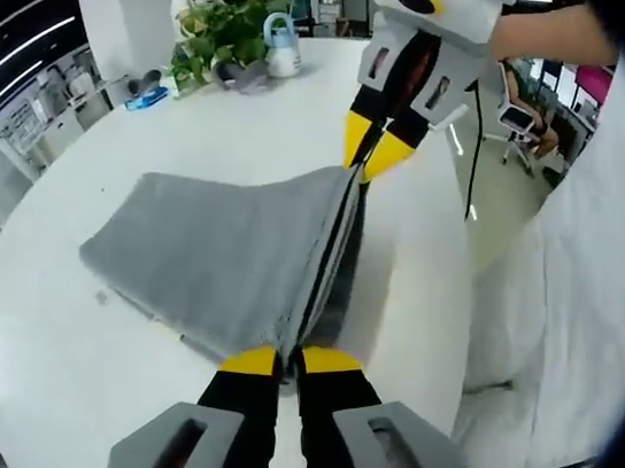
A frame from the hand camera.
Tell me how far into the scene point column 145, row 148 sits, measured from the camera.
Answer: about 40.3 centimetres
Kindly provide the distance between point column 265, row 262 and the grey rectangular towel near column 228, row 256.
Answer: about 4.1 centimetres
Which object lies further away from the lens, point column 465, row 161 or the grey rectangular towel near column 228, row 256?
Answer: point column 465, row 161
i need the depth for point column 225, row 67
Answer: about 53.8 centimetres
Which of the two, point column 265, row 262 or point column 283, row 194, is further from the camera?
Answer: point column 283, row 194
